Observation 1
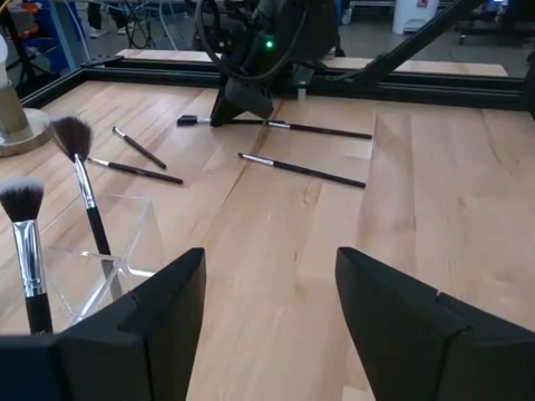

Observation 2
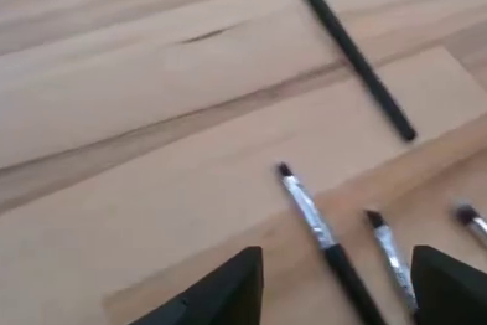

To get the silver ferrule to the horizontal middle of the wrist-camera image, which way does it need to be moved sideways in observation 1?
Right.
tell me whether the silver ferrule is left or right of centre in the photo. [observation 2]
Right.
